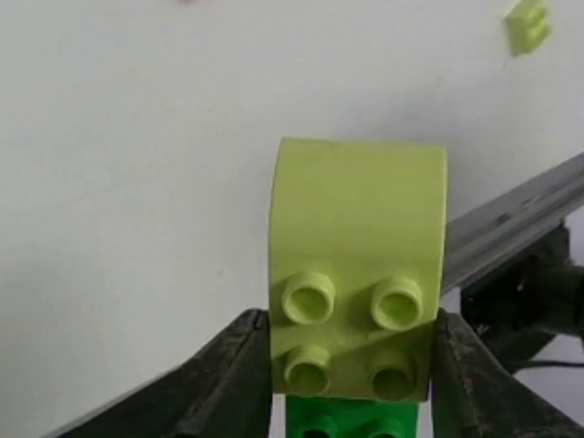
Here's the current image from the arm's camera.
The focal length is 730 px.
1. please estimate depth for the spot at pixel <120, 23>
32.1 cm
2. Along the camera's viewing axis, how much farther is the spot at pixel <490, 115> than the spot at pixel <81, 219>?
25.0 cm
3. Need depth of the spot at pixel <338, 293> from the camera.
13.3 cm
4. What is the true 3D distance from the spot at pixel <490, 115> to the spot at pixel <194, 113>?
29.7 cm
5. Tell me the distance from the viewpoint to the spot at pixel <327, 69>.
42.0 cm
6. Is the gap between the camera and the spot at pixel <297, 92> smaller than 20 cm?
no
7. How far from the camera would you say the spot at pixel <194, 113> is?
35.4 cm
